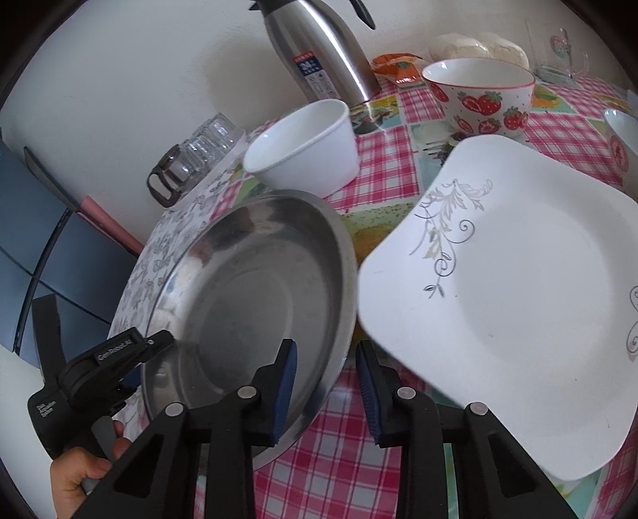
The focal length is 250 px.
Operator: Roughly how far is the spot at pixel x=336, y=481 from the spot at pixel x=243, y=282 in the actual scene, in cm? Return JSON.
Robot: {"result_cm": 17.6}
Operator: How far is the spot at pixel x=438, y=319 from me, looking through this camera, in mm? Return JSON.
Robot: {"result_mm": 109}
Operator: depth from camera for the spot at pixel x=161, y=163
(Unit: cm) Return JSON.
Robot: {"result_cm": 41.9}
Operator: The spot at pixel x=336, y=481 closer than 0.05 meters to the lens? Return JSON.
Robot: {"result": false}
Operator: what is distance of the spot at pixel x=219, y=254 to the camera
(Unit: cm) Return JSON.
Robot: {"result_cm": 23.9}
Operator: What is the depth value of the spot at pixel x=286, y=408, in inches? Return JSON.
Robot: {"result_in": 3.3}
